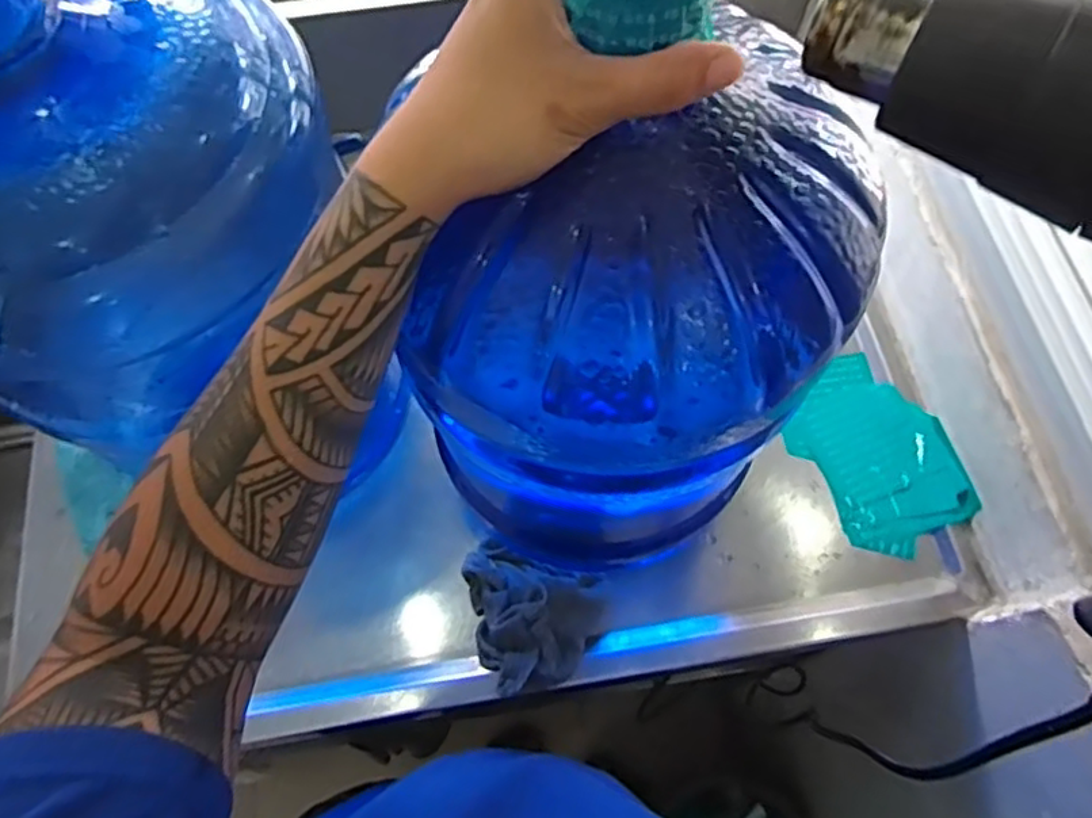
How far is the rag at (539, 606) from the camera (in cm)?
61.5
